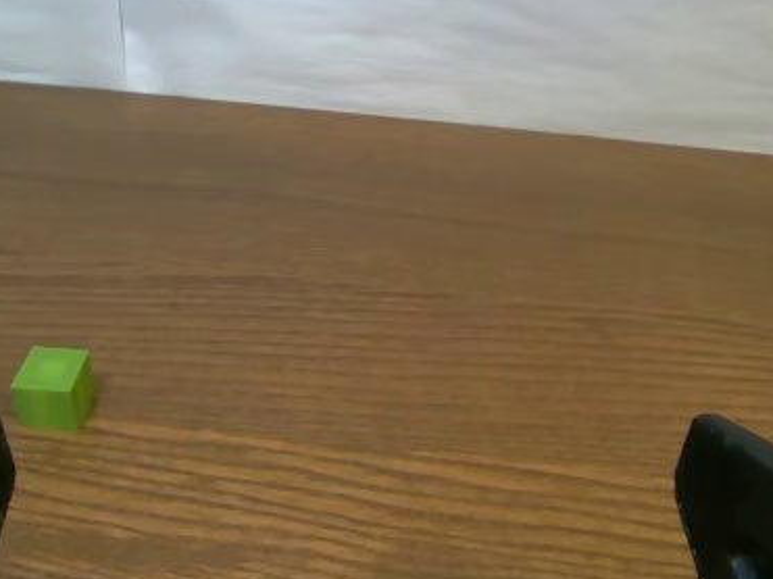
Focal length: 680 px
> What is the depth gap between the gripper fingertips and the green cube at <55, 388>, along the approach direction only in cm? Roughly is fine. Reply in plain English.
15 cm from the fingertips.
> how much left or right till im lined up with the green cube at <55, 388>
Answer in cm. Roughly is fine. Reply in plain English.
13 cm left, roughly.
